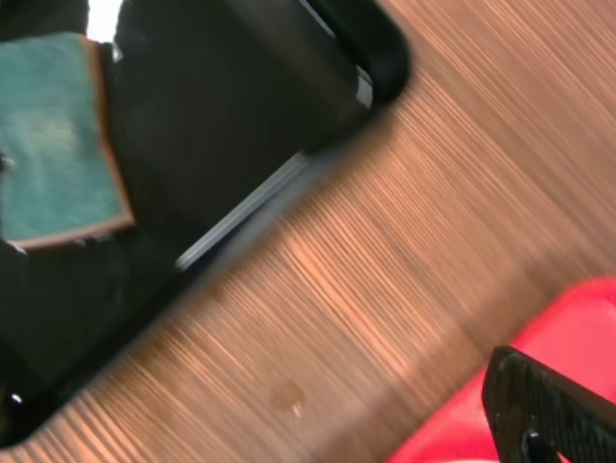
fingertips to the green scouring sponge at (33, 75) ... 9.4 cm to the left / 2.7 cm up / 15.2 cm forward.
